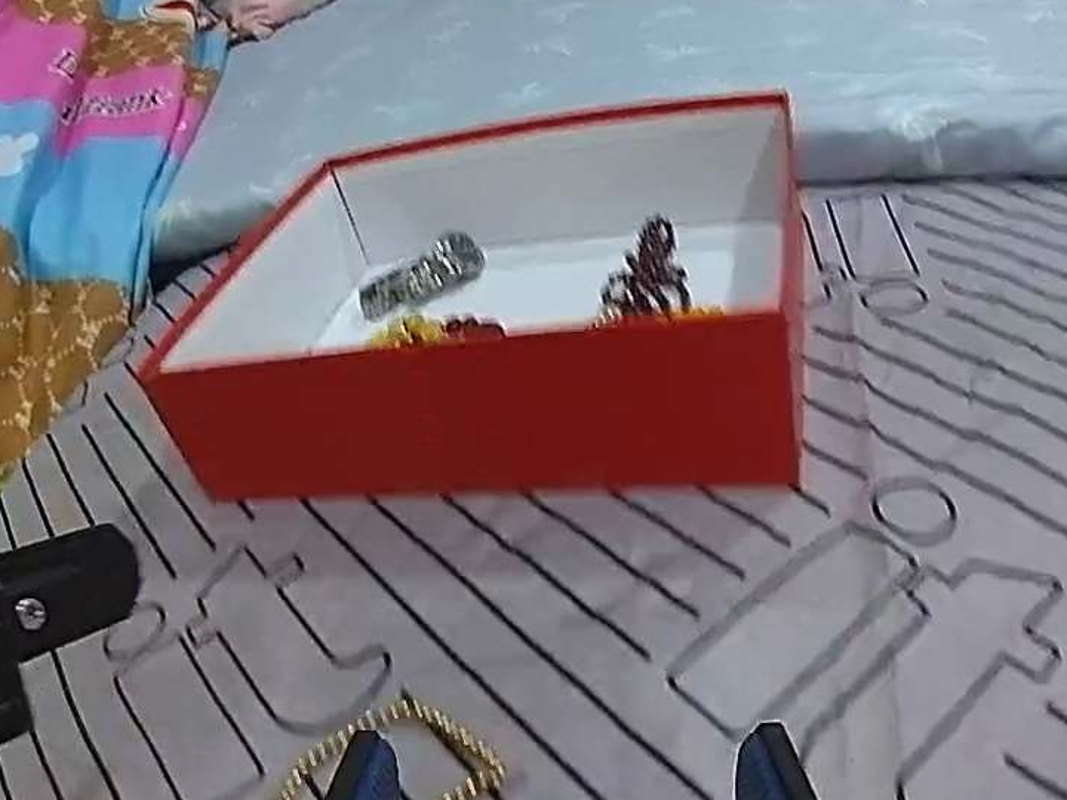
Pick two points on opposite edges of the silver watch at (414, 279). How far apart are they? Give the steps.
Actual size ≈ 6.3 cm
Endpoints: (361, 306), (479, 247)
Size in the image = √((479 − 361)² + (306 − 247)²) = 132 px
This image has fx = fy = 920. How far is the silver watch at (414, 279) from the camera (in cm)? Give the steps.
Depth = focal length × actual size / size in the image = 920 × 6.3 / 132 = 43.9 cm
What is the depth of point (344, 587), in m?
0.296
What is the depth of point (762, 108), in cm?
36.2
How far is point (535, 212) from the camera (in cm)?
42.3
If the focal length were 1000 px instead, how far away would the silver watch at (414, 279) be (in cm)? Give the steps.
Depth = focal length × actual size / size in the image = 1000 × 6.3 / 132 = 47.7 cm
